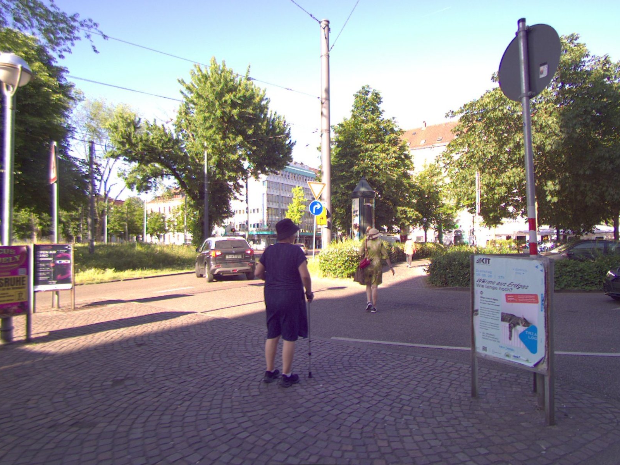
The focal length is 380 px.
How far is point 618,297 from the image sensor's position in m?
9.09

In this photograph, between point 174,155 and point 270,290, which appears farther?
point 174,155

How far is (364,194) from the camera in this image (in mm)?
24279

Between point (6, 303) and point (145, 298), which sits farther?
point (145, 298)

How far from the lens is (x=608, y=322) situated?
21.5 feet

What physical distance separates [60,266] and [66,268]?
0.35 feet

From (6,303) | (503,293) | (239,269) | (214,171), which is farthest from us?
(214,171)

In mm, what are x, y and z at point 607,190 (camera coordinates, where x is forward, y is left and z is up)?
(13823, -10862, 1479)

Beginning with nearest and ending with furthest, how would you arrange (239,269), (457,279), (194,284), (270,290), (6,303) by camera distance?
(270,290)
(6,303)
(457,279)
(194,284)
(239,269)

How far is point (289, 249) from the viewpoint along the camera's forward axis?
3.70 m

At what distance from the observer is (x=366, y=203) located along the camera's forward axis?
24.3 meters

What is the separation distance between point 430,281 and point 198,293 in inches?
275

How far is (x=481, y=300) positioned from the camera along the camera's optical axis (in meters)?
3.34

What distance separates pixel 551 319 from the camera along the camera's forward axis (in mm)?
6759

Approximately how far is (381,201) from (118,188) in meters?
44.2

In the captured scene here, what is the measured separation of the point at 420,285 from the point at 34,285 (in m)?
9.43

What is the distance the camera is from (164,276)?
1582 centimetres

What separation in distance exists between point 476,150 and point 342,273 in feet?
23.8

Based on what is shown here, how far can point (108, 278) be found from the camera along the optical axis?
14.8 metres

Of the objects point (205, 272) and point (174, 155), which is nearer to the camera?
point (205, 272)

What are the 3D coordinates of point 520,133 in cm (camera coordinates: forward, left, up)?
(324, -180, 82)

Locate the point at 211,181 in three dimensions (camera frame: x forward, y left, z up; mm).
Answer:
(39335, 10101, 5041)

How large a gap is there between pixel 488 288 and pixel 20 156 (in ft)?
99.3
